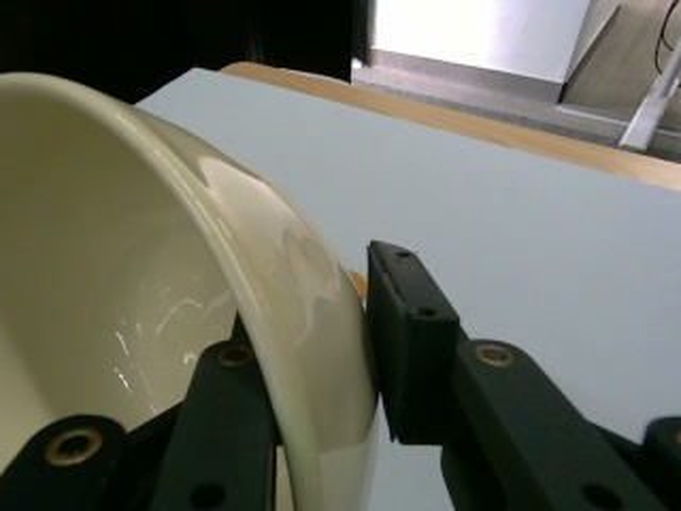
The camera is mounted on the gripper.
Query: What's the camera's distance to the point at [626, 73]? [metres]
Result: ~1.89 m.
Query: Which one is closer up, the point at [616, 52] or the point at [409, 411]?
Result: The point at [409, 411].
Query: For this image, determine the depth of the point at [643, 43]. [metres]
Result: ~2.07 m.
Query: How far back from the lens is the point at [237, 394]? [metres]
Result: ~0.06 m.
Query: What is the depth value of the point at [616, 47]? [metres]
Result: ~2.05 m.
